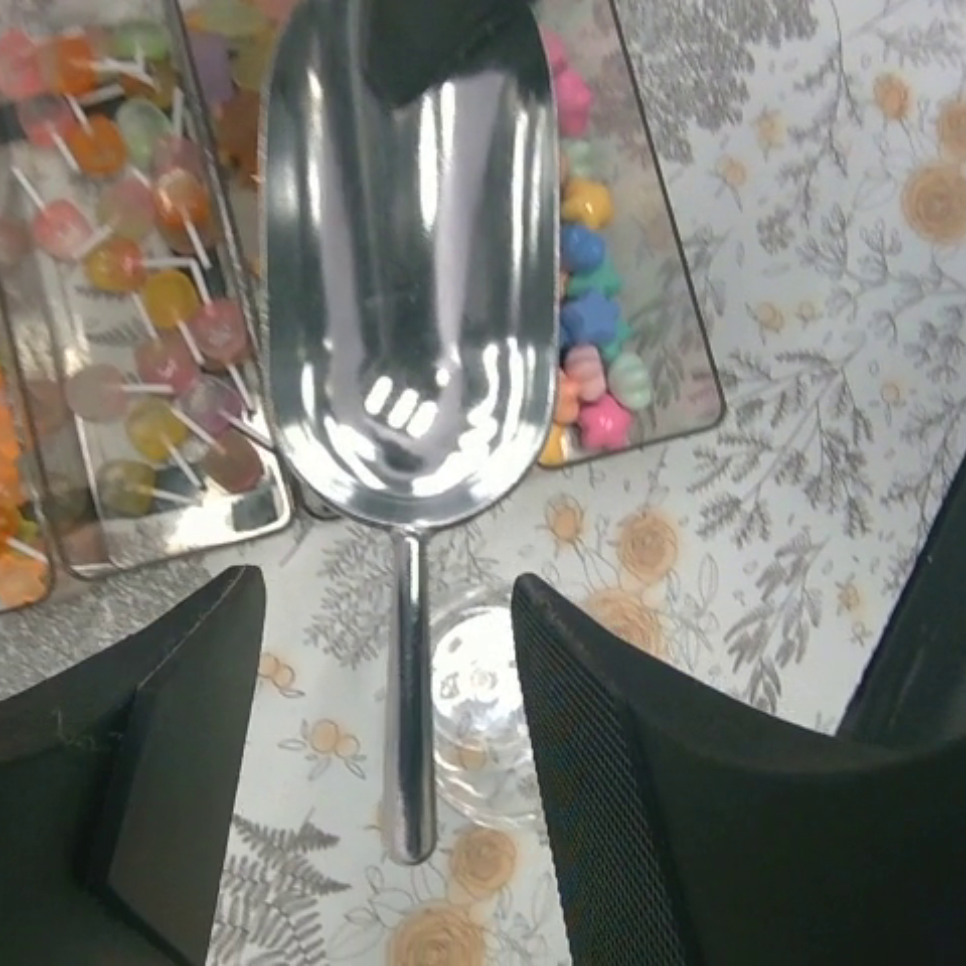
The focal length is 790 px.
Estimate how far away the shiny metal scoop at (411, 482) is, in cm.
16.0
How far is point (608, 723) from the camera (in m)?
0.083
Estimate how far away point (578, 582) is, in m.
0.334
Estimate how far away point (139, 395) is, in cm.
31.1
